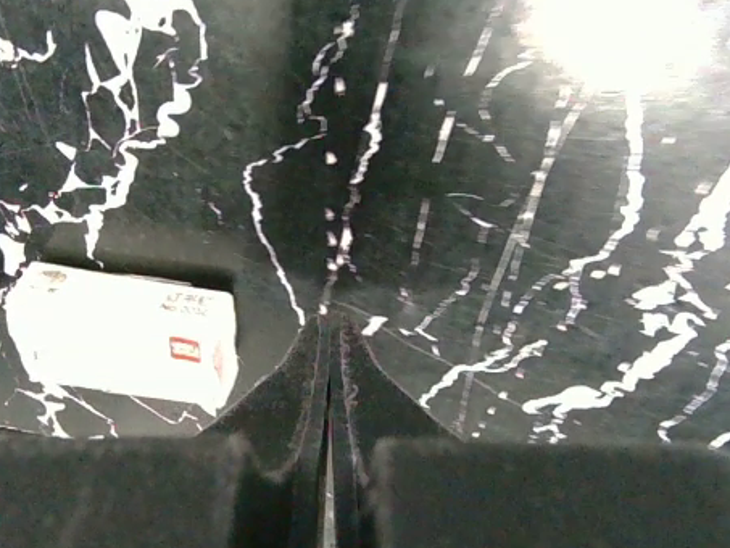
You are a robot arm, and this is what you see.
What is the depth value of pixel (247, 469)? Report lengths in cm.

The depth is 4 centimetres.

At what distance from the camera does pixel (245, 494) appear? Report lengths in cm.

4 centimetres.

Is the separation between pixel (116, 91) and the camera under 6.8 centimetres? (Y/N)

N

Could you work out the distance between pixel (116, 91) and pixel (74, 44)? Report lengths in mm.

Around 12 millimetres, point to point.

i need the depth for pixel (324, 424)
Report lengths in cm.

Looks like 9 centimetres.

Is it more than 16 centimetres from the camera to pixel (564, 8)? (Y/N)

N

